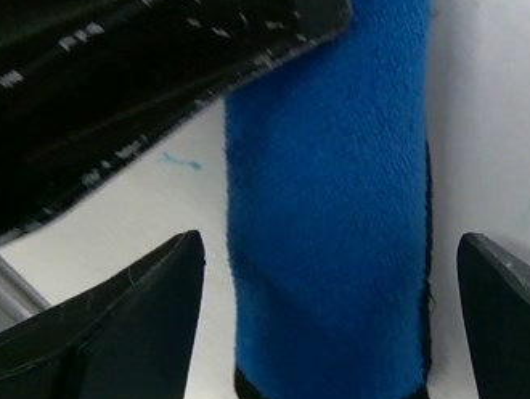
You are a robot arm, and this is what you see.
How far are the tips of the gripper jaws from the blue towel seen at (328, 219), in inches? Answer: 0.5
